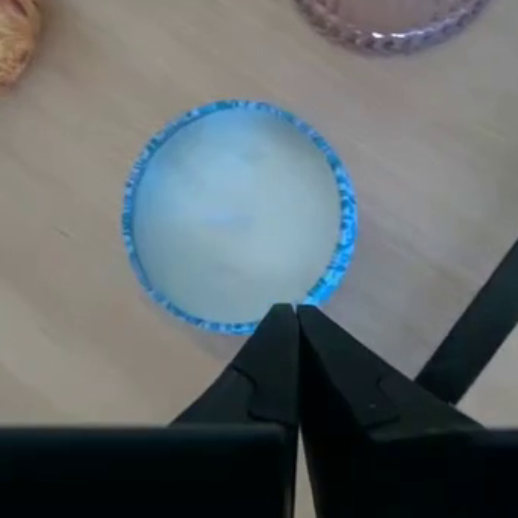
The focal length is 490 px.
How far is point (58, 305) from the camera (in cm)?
32.6
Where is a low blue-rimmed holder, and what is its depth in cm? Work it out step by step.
Pixel: (209, 174)
Opposite edges: (131, 261), (343, 167)
Size in pixels = √((343 - 131)² + (261 - 167)²) = 232 px
Actual size ≈ 5.9 cm
Distance = focal length × actual size / size in pixels = 490 × 5.9 / 232 = 12.5 cm
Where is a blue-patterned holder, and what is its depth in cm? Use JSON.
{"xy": [330, 280], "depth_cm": 12.5}
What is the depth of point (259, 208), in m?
0.132
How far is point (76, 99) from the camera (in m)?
0.173
